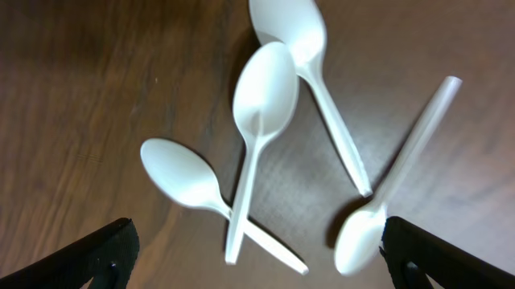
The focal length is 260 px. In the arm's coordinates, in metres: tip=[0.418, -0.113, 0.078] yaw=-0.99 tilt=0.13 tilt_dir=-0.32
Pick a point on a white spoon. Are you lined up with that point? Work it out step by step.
White spoon: pixel (267, 87)
Where the gripper would land: (242, 150)
Offset right in the picture ≈ 0.016 m
Offset up in the picture ≈ 0.042 m
Picture right, in the arm's axes = (cos(yaw), sin(yaw)) = (cos(-0.99), sin(-0.99)) = (0.549, -0.836)
Picture up, in the arm's axes = (-sin(yaw), cos(yaw)) = (0.836, 0.549)
Move = offset right × picture right + offset up × picture up = 0.016 × (0.549, -0.836) + 0.042 × (0.836, 0.549) = (0.044, 0.010) m
Target = tip + move = (0.418, -0.113) + (0.044, 0.010) = (0.462, -0.103) m
Distance to move = √(0.044² + 0.010²) = 0.045 m
Lined up (within 0.02 m)? 0.045 ≥ 0.02, so no
